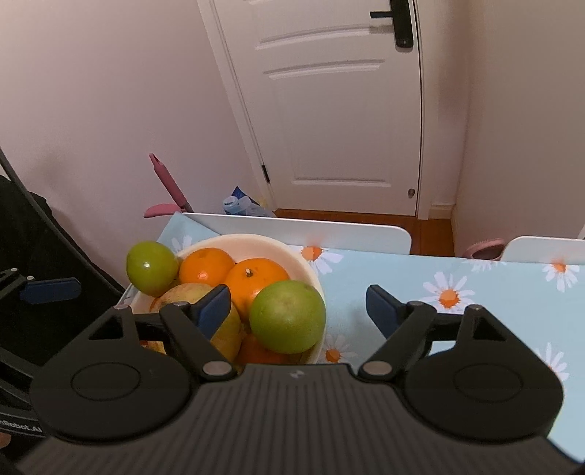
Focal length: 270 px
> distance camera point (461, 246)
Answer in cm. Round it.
98
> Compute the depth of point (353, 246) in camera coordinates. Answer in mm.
274
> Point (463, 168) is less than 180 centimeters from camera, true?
yes
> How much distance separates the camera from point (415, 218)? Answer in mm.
1305
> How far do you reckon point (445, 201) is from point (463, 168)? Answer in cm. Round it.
23
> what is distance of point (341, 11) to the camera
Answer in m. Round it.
0.73
